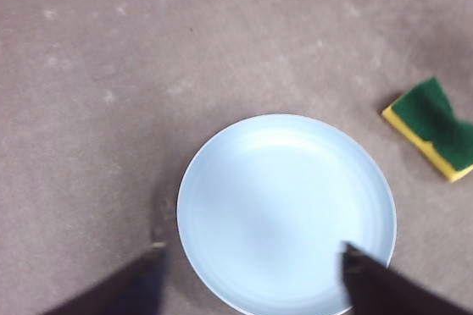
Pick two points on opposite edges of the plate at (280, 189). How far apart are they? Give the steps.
True size ≈ 20.2 cm
Opposite edges: (216, 294), (352, 139)
Size in the image = √((352 − 216)² + (294 − 139)²) = 206 px
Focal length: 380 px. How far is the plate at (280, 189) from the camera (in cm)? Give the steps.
Distance from the camera = focal length × true size / size in the image = 380 × 20.2 / 206 = 37.3 cm
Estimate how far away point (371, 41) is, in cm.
48.4
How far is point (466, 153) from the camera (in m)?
0.385
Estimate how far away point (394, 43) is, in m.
0.485
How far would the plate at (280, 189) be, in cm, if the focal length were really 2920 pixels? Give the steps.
Distance from the camera = focal length × true size / size in the image = 2920 × 20.2 / 206 = 286.3 cm
